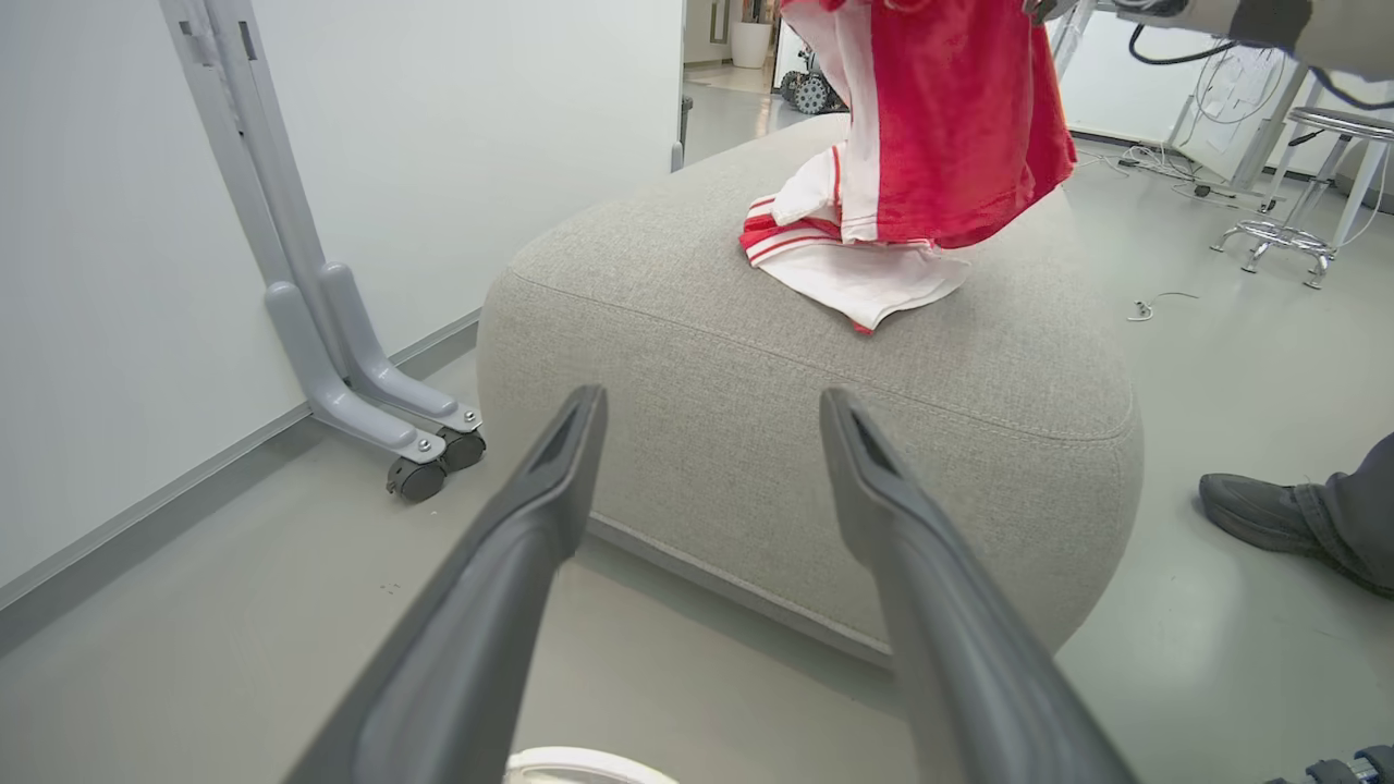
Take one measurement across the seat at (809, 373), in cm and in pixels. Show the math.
Real span ≈ 51.0 cm
Edge pixels: (501, 270), (1141, 485)
Apparent span = √((1141 - 501)² + (485 - 270)²) = 675 px
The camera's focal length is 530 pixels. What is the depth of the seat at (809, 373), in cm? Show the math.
Depth = focal length × real span / apparent span = 530 × 51.0 / 675 = 40.0 cm
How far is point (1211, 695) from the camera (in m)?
0.52
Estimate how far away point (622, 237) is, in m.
0.47
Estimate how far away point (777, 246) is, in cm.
42.5
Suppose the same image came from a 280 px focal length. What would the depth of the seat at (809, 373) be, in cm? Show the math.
Depth = focal length × real span / apparent span = 280 × 51.0 / 675 = 21.2 cm
